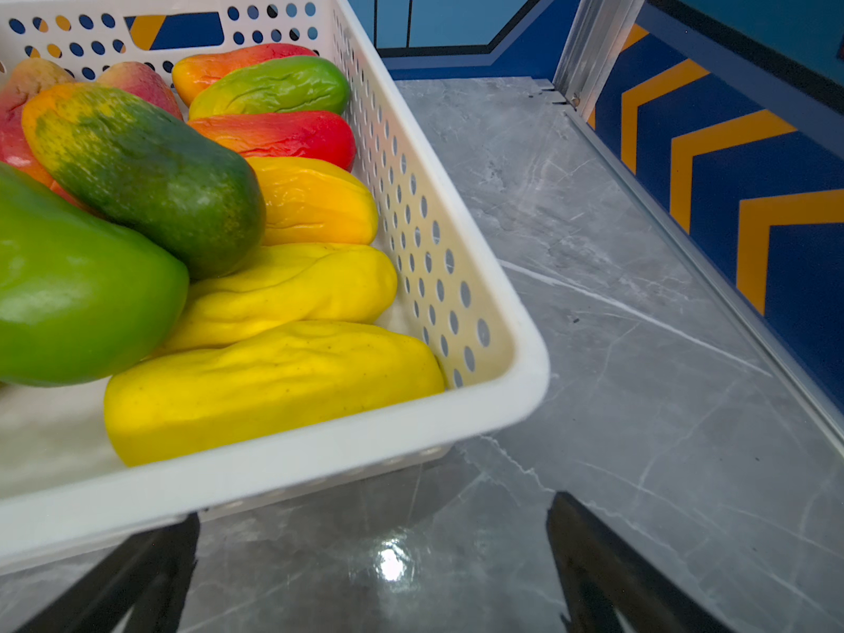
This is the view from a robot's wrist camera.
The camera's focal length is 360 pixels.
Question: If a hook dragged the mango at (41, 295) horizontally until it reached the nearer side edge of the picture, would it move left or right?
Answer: left

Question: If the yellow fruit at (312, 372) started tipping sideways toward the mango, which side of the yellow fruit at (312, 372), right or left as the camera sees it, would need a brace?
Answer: left

